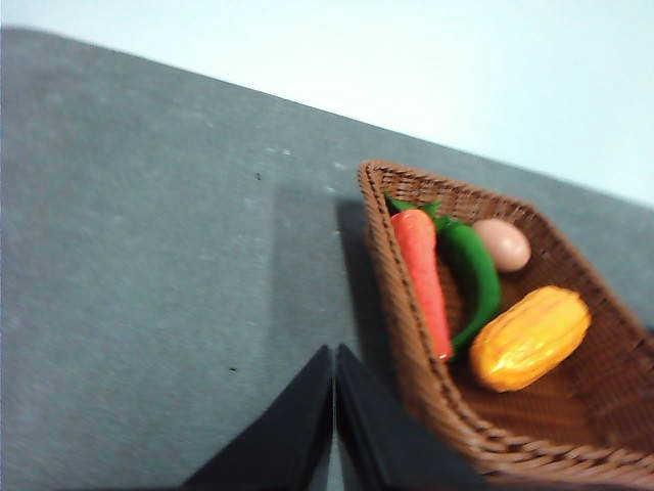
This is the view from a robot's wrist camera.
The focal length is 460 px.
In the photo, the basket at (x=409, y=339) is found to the right of the gripper.
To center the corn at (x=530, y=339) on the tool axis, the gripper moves 11.9cm right and 8.3cm down.
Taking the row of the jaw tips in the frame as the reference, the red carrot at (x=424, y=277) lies above it.
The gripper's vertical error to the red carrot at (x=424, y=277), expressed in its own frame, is 6.7cm down.
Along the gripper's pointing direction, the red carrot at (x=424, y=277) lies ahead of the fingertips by 19.8cm.
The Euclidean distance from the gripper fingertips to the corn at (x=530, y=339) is 20.4cm.
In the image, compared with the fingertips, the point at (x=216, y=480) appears lower.
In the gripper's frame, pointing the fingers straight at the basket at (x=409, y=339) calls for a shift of 3.7cm right and 5.7cm down.
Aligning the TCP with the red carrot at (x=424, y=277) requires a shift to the right.
